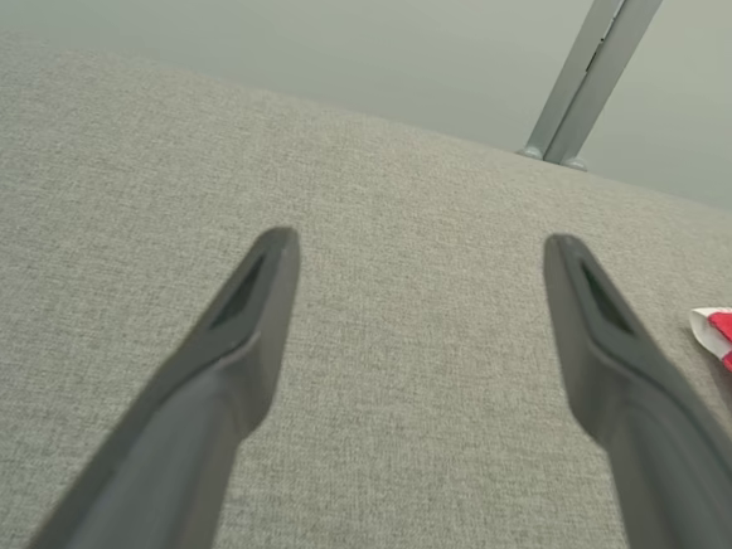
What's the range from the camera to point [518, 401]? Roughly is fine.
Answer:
24 centimeters
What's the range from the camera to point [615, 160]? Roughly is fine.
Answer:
74 centimeters
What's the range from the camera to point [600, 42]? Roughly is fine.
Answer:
65 centimeters
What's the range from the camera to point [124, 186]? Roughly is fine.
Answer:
27 centimeters
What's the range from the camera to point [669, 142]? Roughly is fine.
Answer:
73 centimeters
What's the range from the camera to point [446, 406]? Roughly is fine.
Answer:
23 centimeters
